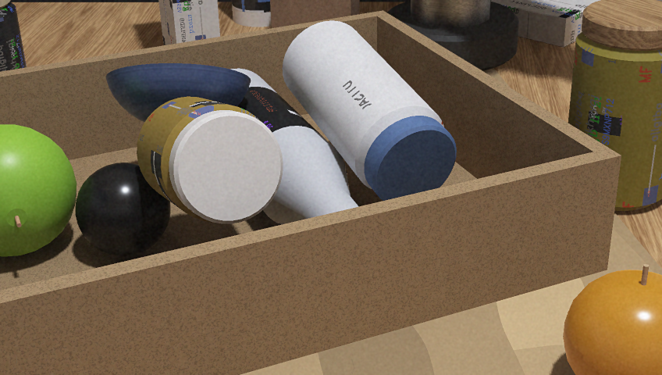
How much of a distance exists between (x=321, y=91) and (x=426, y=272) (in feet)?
0.488

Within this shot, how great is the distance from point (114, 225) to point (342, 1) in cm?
38.9

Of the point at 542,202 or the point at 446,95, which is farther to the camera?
the point at 446,95

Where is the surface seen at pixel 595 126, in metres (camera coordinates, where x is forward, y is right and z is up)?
(0.618, 0.167, 0.039)

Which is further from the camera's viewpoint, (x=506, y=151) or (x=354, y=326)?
(x=506, y=151)

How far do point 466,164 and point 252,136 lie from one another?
0.230 metres

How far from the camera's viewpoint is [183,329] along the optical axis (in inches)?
18.72

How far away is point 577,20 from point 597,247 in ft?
1.356

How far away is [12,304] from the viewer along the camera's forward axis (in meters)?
0.433

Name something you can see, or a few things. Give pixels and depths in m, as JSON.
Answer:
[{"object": "bowl", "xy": [173, 84], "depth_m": 0.599}]

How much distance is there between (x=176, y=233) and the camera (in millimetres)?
625

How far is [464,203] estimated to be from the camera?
51.4 cm

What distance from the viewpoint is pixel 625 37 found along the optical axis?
587 millimetres

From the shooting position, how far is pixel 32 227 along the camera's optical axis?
573 millimetres

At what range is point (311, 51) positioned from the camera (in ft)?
2.078

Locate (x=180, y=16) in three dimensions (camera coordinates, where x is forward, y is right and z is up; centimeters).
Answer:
(83.8, -12.8, 14.6)

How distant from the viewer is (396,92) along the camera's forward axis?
0.582 metres

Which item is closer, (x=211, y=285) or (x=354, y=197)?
(x=211, y=285)
